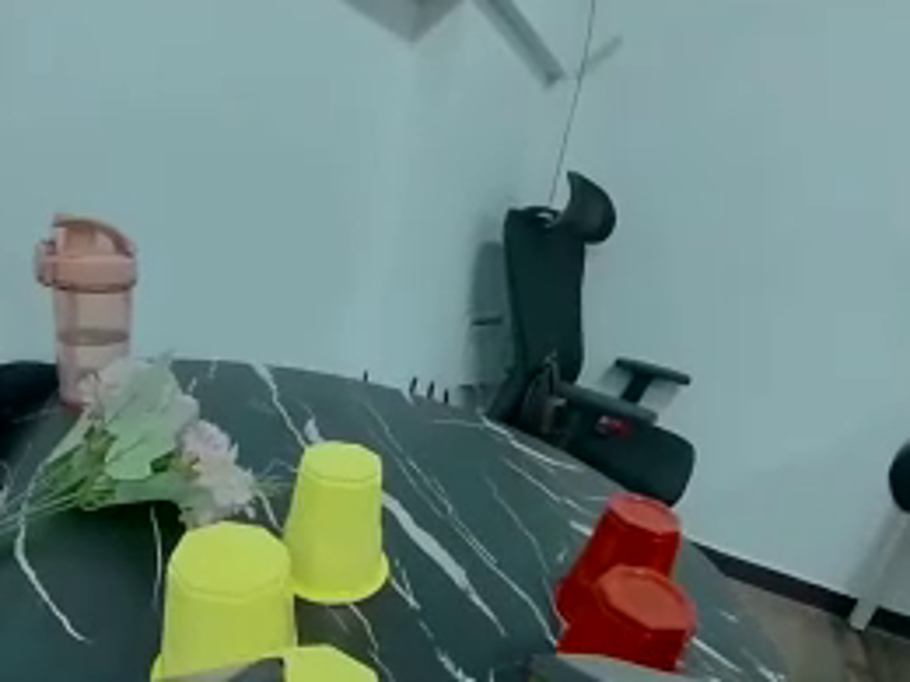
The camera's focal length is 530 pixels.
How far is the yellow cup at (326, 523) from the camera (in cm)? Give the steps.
True size ≈ 5.2 cm
Edge pixels: (287, 526), (378, 520)
Apparent size = √((378 − 287)² + (526 − 520)²) = 91 px
Depth = focal length × true size / apparent size = 530 × 5.2 / 91 = 30.3 cm
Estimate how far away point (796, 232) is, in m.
1.29
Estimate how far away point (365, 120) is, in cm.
96.7
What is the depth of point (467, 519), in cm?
40.9
